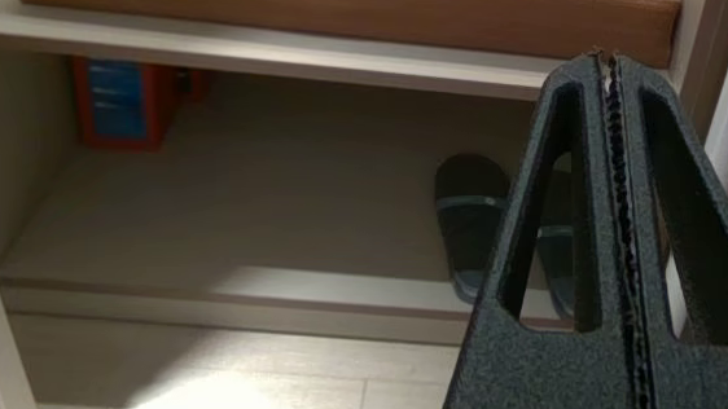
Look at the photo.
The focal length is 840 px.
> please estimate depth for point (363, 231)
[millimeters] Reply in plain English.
Point (363, 231) has a depth from the camera of 1140 mm.
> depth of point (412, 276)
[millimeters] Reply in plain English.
Point (412, 276) has a depth from the camera of 1085 mm.
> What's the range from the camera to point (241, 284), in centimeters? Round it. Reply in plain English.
Point (241, 284) is at a depth of 108 cm.
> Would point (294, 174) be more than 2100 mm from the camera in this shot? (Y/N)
N
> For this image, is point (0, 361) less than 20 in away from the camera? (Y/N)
N
